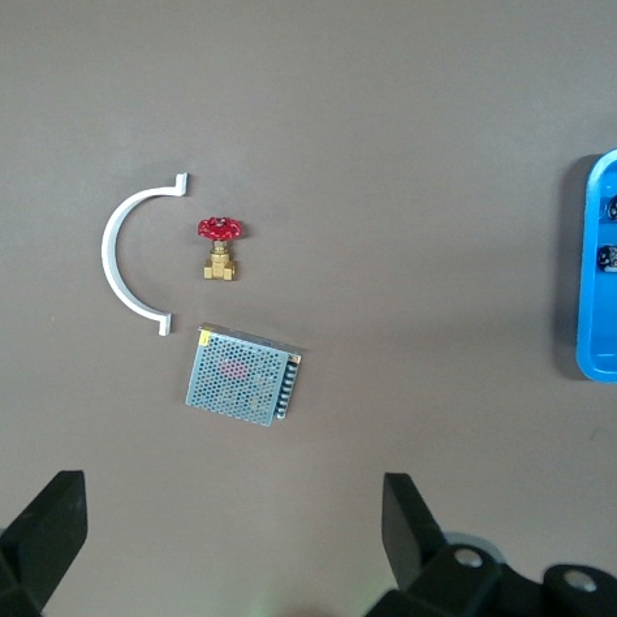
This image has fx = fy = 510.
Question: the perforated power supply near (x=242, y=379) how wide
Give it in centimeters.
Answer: 12.6 centimeters

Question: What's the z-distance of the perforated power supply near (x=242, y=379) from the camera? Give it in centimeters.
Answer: 62.0 centimeters

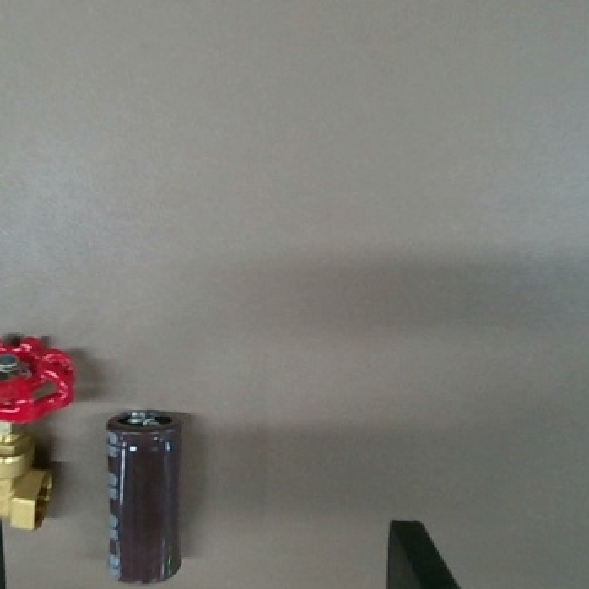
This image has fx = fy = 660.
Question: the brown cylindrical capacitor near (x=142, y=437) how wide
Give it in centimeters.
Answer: 2.6 centimeters

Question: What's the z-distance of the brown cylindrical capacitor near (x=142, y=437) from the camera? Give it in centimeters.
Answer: 24.5 centimeters

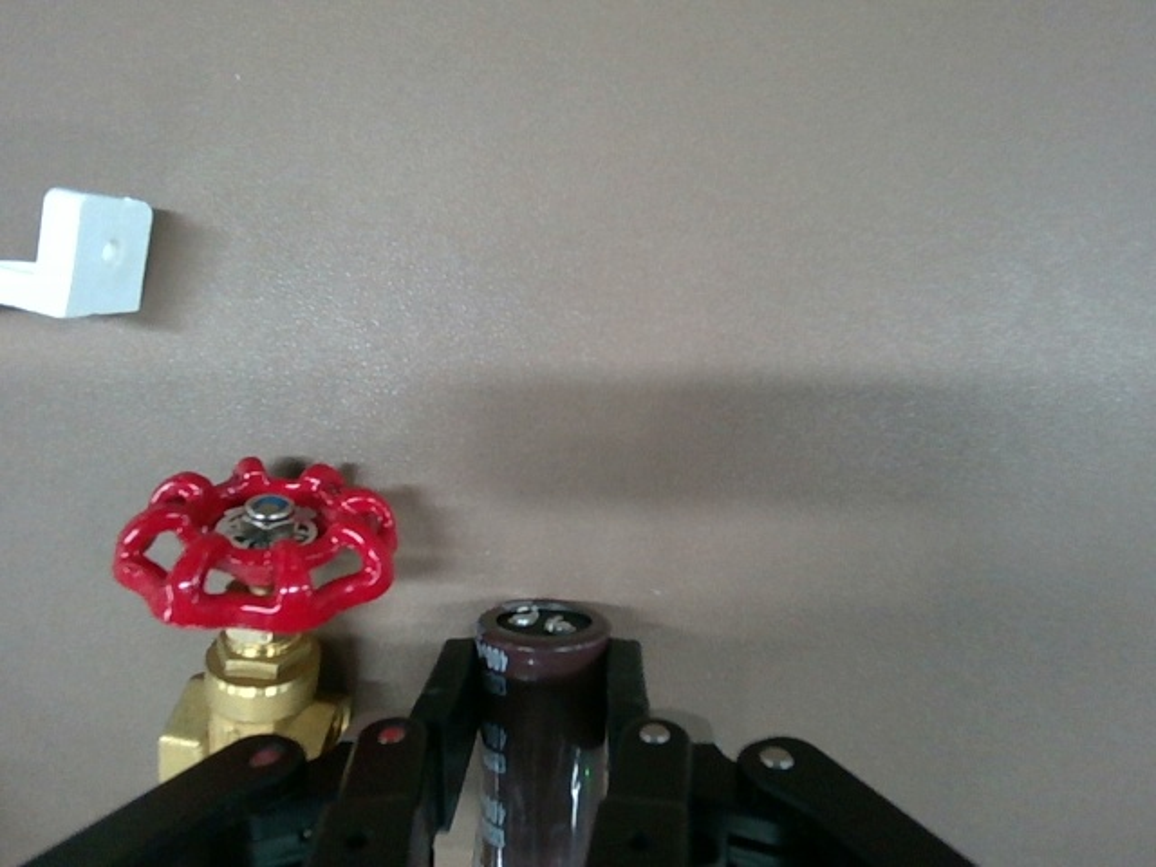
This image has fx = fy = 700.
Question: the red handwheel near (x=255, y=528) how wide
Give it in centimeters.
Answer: 4.9 centimeters

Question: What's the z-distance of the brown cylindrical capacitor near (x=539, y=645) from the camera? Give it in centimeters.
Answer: 14.2 centimeters

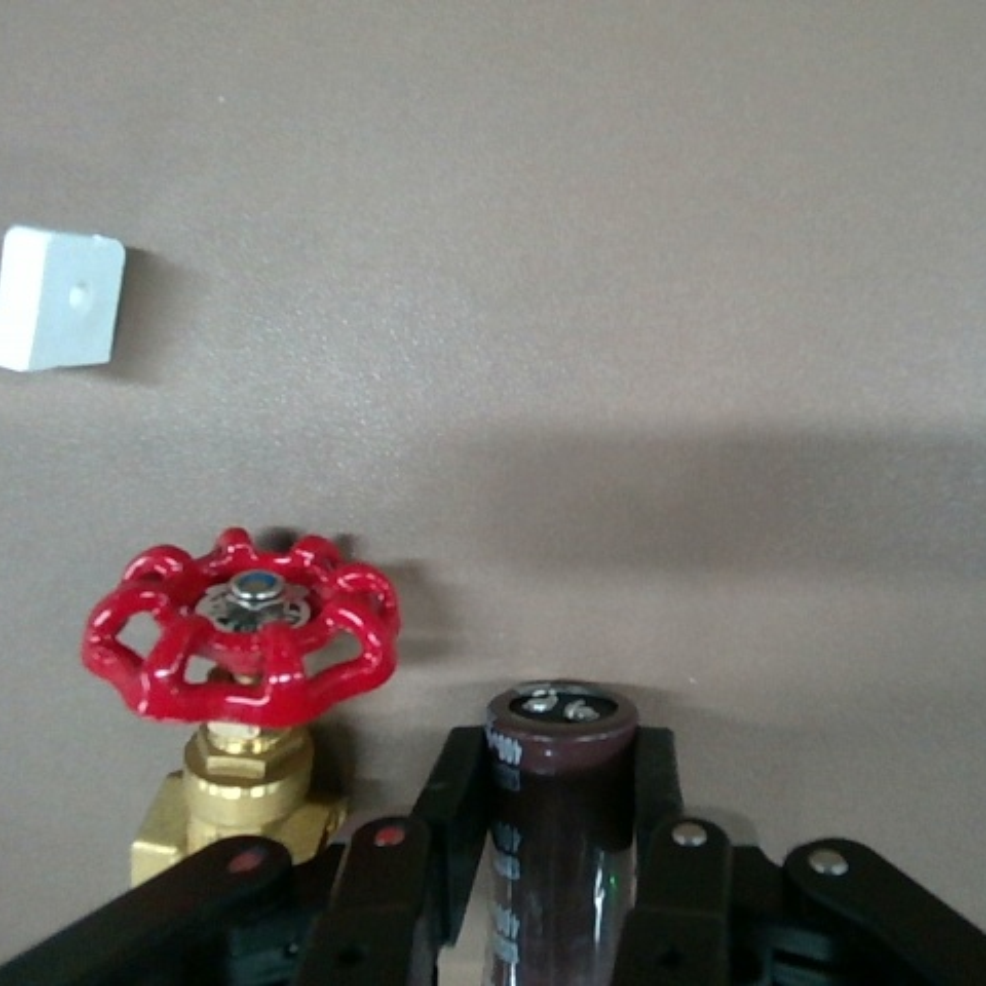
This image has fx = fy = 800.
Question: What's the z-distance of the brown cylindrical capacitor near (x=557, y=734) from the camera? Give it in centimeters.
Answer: 14.3 centimeters

